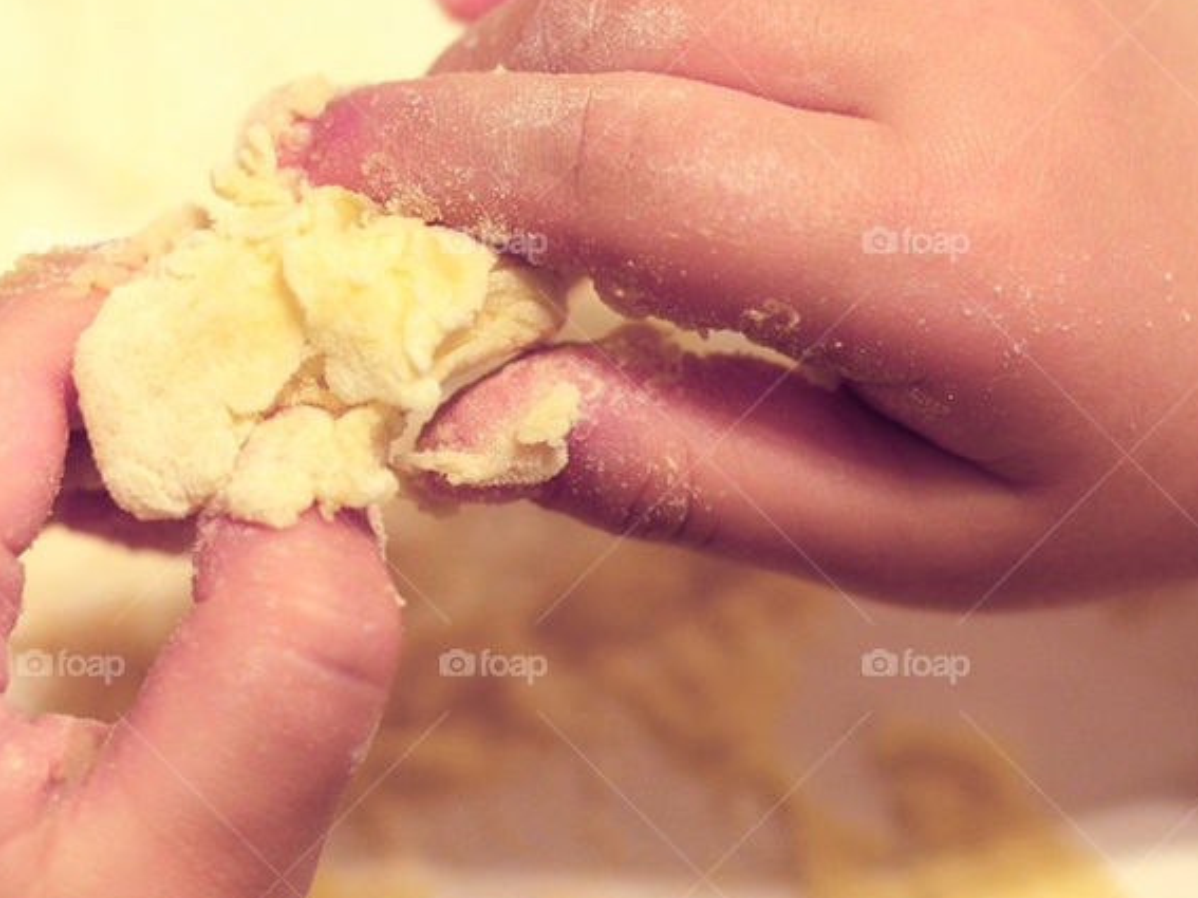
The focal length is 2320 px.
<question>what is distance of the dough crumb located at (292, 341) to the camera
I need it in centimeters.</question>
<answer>15.9</answer>
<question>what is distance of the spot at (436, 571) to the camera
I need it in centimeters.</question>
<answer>20.6</answer>
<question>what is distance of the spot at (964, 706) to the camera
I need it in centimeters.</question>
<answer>20.4</answer>
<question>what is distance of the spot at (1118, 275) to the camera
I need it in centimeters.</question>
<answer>16.7</answer>
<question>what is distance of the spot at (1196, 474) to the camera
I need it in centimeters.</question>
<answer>17.7</answer>
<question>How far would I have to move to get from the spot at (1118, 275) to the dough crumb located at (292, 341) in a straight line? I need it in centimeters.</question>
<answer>6.0</answer>
